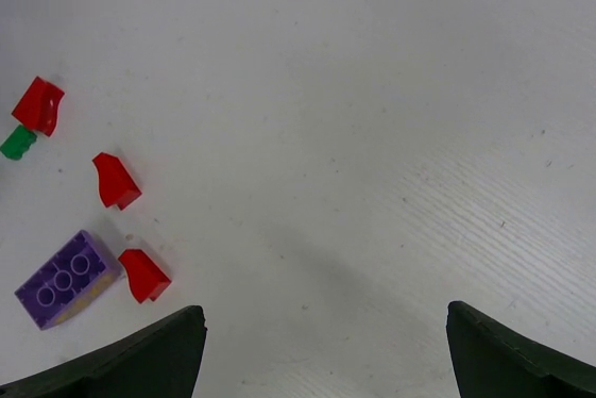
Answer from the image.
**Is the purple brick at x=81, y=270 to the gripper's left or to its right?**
left

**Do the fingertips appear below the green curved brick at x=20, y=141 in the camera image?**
yes

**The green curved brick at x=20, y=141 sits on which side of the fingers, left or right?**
left

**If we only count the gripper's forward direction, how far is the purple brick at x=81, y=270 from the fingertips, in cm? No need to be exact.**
8

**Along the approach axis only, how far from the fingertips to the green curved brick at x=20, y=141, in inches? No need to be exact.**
7

